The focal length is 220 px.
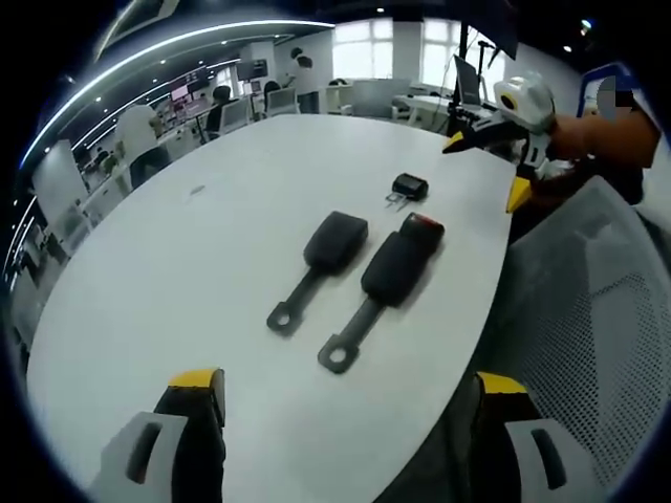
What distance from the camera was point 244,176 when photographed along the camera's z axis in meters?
0.409

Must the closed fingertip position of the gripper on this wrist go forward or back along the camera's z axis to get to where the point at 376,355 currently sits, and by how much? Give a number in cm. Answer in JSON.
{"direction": "forward", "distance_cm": 6.6}

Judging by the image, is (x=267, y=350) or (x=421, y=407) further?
(x=267, y=350)

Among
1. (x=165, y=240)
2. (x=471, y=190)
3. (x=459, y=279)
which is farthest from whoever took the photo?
(x=471, y=190)

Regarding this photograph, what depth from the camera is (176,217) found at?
0.334 m

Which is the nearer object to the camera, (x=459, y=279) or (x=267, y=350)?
(x=267, y=350)

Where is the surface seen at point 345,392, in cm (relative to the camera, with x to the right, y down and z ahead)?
(-0.1, 10.2, 16.2)

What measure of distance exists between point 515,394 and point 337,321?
0.532ft

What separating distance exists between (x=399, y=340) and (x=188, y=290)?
25.1 centimetres

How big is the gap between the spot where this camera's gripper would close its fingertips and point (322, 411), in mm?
71

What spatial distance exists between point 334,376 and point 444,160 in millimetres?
502

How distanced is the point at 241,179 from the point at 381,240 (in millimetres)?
326

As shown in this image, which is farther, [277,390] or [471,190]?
[471,190]

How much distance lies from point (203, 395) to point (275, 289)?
0.165 meters

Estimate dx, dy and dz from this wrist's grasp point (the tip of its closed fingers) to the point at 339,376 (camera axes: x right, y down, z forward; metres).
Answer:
(-0.010, 0.033, 0.055)

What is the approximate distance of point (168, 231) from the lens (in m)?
0.308

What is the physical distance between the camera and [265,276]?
0.240 m

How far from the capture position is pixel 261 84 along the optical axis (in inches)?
70.39

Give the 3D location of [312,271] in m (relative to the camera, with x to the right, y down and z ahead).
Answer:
(-0.037, 0.005, 0.240)

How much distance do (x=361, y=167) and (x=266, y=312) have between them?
1.080 ft

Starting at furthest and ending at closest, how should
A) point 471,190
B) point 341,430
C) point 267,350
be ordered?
point 471,190 → point 267,350 → point 341,430

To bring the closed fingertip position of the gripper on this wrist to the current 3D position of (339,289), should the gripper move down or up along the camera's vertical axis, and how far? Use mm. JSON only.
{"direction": "up", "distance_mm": 36}

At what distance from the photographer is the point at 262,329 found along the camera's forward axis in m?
0.199

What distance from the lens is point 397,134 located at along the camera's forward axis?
1.870 ft

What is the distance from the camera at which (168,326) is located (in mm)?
193

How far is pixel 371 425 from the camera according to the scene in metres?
0.142

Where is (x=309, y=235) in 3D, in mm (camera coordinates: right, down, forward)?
(-47, -41, 281)
